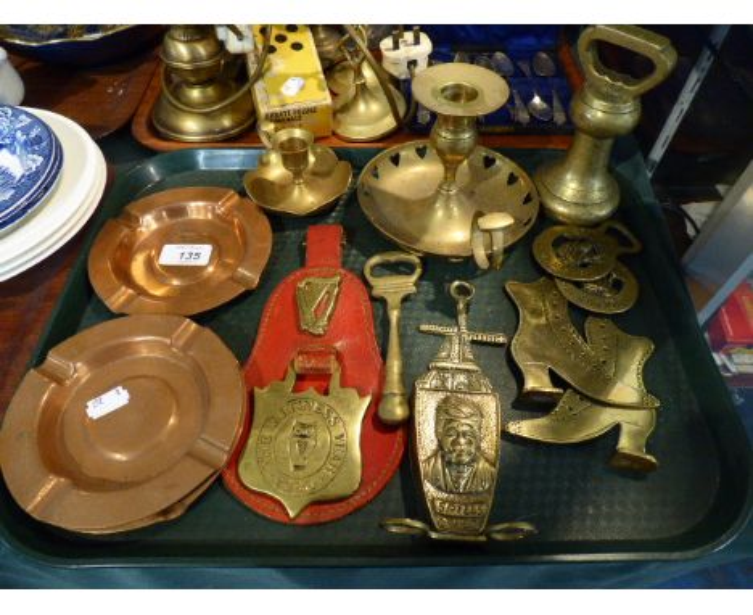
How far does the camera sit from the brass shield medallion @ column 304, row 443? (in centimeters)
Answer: 47.8 cm.
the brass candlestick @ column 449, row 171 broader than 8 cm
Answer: Yes.
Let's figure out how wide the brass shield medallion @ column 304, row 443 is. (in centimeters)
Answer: 7.0 cm.
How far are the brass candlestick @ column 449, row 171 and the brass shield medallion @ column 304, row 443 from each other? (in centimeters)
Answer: 20.6 cm.
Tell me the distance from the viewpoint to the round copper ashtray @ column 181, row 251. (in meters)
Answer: 0.566 m.
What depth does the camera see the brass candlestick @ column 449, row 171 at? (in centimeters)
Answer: 54.7 cm.
